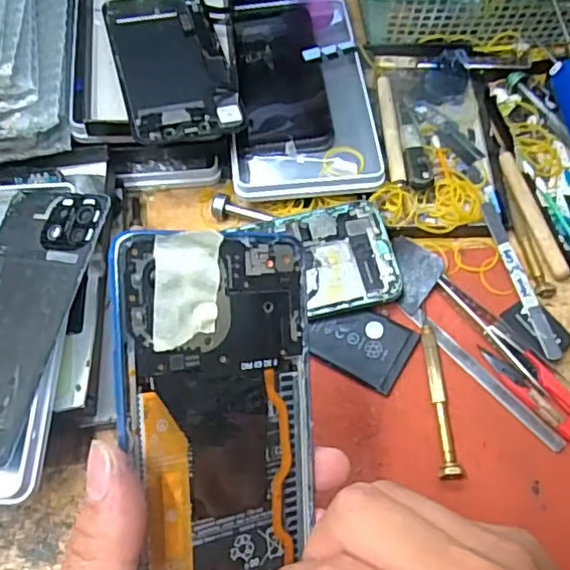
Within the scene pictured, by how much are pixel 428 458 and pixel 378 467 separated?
2.9 cm

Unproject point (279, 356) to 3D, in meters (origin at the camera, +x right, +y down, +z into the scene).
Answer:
(-0.002, 0.027, 0.226)

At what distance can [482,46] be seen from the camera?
47.2 centimetres

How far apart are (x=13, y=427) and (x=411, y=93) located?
0.356m

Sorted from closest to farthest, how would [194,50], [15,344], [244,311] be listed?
1. [244,311]
2. [15,344]
3. [194,50]

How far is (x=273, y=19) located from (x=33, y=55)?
7.45 inches

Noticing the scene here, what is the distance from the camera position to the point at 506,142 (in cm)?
43.0

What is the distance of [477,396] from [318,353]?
0.315 feet

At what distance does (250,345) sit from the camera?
21.9cm

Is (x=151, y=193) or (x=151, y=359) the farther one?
(x=151, y=193)

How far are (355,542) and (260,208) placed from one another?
0.267m

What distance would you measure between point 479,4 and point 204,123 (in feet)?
0.740

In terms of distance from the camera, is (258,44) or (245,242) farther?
(258,44)

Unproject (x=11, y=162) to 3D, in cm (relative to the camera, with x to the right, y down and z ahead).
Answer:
(-17.5, -7.8, 39.2)

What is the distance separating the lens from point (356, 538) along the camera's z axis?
0.192 meters

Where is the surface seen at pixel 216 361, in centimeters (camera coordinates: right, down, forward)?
(-2.4, 2.7, 21.2)

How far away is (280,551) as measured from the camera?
224 millimetres

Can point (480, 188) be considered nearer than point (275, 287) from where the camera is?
No

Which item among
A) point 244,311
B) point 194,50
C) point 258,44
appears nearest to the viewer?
point 244,311

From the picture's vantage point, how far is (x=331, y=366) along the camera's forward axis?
35.9 centimetres

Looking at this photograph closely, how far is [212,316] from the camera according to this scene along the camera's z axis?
21.0 cm

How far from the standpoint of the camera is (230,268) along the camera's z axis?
215 millimetres

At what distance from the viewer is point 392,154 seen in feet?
1.388
